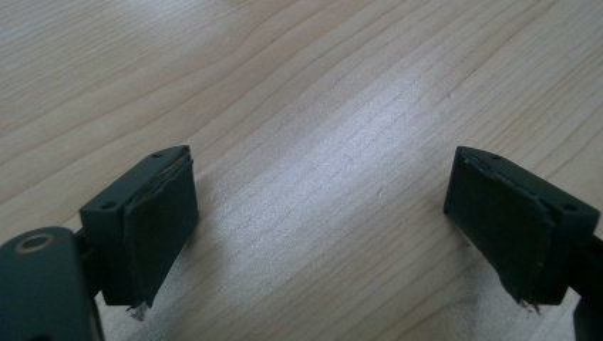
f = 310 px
How far does the camera sit from pixel (519,118)?
11.9 cm

Find the depth of pixel (334,267).
9.7 cm

i need the depth for pixel (31,134)
11.1 cm

In terms of depth, which comes first from the camera: pixel (332,26) or pixel (252,155)?
Pixel (252,155)

I'd like to know the distance between pixel (31,134) and pixel (462,88).
16.4 cm

